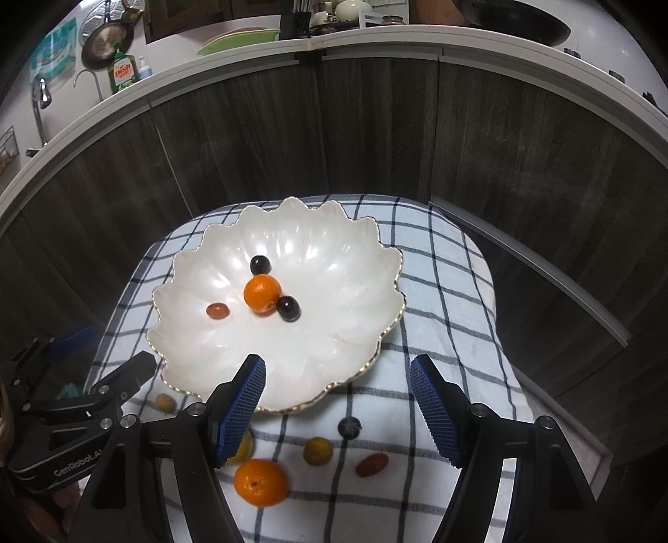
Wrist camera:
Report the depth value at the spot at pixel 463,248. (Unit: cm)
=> 34.7
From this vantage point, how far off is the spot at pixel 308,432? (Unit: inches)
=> 8.4
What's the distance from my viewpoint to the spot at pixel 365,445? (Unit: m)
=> 0.200
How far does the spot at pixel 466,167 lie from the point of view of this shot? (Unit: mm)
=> 427
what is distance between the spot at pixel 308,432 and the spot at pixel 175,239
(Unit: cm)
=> 42.5
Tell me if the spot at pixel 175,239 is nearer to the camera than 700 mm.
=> yes
